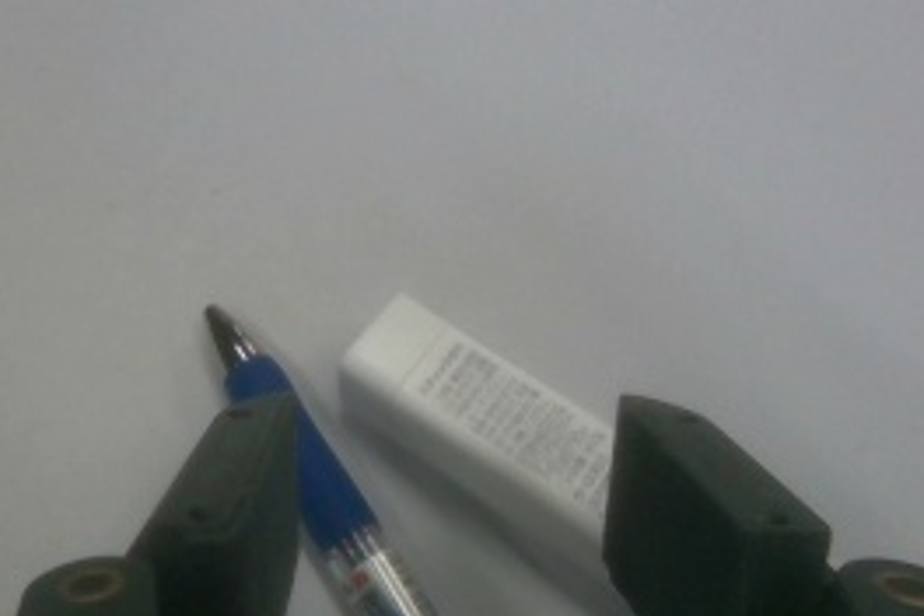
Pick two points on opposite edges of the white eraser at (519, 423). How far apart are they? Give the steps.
Actual size ≈ 2.3 cm
Opposite edges: (467, 489), (548, 388)
Apparent size = √((548 − 467)² + (489 − 388)²) = 129 px
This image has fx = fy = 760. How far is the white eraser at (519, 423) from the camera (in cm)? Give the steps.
Distance = focal length × actual size / apparent size = 760 × 2.3 / 129 = 13.6 cm
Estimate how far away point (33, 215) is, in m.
0.165
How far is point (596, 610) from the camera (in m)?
0.138
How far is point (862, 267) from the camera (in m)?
0.173
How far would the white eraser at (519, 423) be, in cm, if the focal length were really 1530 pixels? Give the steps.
Distance = focal length × actual size / apparent size = 1530 × 2.3 / 129 = 27.3 cm
